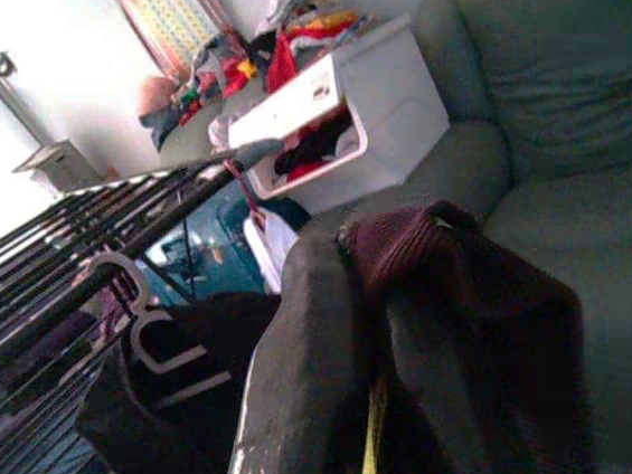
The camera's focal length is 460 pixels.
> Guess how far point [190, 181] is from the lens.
0.602 m, roughly.
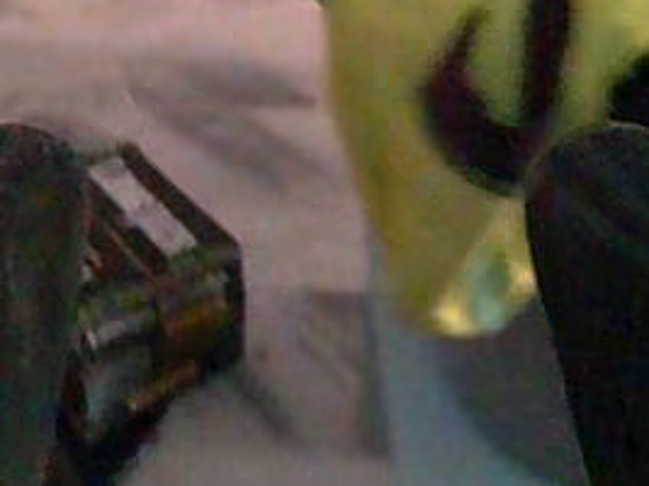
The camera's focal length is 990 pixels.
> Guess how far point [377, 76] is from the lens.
0.388 m, roughly.
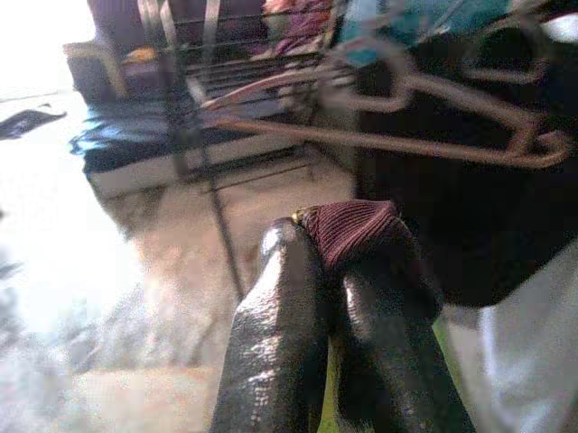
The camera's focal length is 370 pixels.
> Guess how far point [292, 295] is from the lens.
0.063 m, roughly.
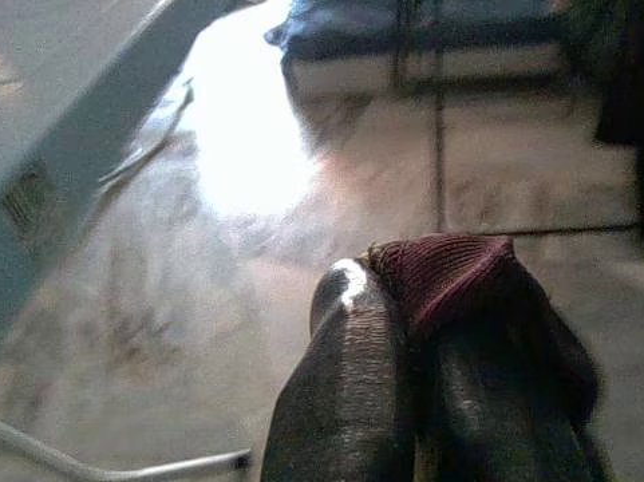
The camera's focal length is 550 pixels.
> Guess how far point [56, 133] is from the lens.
0.228 m, roughly.
